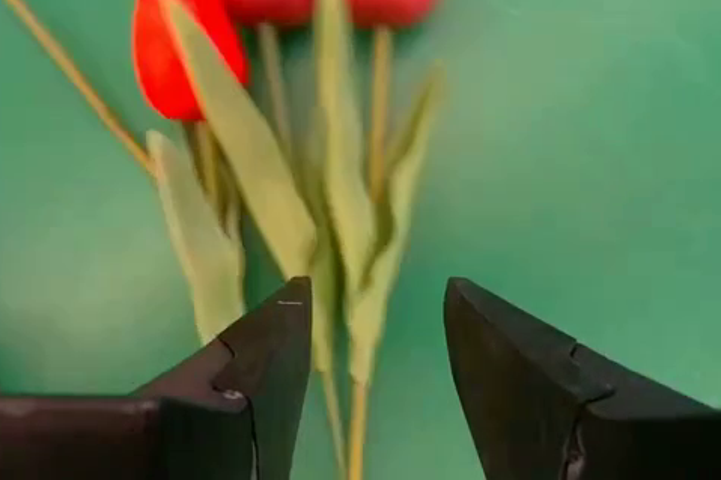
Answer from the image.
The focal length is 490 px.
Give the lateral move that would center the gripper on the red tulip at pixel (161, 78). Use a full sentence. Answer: The horizontal offset in the image from the tool tip to the red tulip at pixel (161, 78) is 2.3 in to the left.
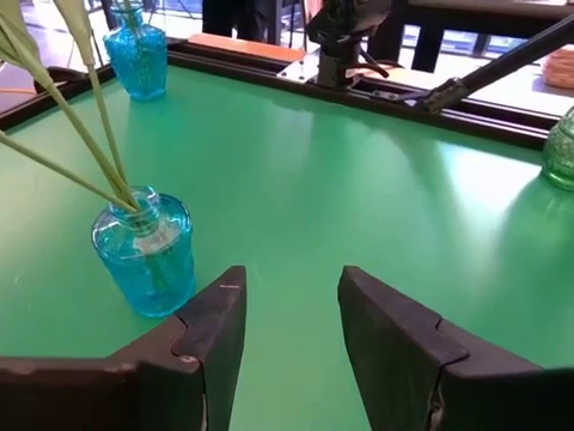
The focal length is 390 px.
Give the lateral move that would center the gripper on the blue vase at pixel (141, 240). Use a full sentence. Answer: The horizontal offset in the image from the tool tip to the blue vase at pixel (141, 240) is 3.2 in to the left.
